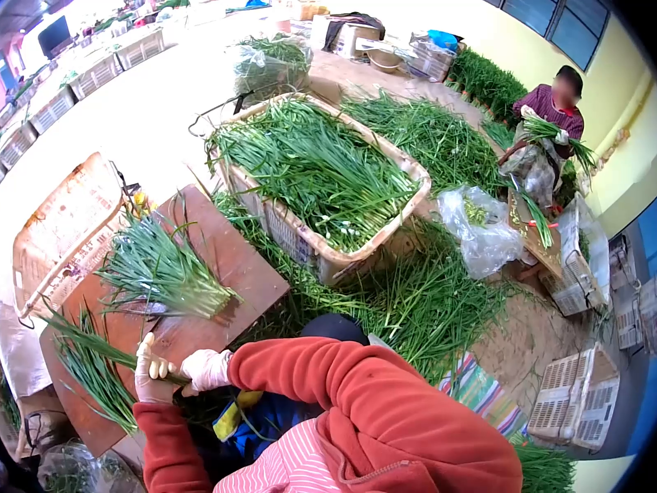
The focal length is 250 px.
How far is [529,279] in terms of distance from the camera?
1068 millimetres

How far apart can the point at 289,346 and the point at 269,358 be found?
0.04m

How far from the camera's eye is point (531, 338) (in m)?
0.98

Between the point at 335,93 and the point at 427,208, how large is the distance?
1102mm

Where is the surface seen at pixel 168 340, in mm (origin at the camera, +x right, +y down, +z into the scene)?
(-347, 208, 442)

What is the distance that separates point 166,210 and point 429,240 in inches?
40.86

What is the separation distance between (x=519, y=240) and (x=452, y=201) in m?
0.37

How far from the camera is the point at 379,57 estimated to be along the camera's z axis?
177.6 cm

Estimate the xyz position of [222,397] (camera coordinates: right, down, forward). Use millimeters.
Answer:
(-270, 398, 532)

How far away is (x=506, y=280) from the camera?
42.10 inches

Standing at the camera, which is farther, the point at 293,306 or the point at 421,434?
the point at 293,306

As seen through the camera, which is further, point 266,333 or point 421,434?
point 266,333

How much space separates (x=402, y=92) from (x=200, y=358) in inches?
85.58

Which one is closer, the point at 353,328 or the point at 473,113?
the point at 353,328

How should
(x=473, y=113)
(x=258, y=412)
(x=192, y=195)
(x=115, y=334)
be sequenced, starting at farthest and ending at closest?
(x=473, y=113) > (x=192, y=195) > (x=258, y=412) > (x=115, y=334)

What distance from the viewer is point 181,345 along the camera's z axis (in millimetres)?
445

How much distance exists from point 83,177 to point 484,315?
1.92 meters

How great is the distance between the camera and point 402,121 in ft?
4.44

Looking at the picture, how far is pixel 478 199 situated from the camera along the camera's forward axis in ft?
3.76

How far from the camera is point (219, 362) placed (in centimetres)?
34.7

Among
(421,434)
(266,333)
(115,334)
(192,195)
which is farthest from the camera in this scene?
(266,333)

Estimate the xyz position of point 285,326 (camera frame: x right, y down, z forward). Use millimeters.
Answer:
(-140, 265, 798)

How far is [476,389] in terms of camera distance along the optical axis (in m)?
0.77
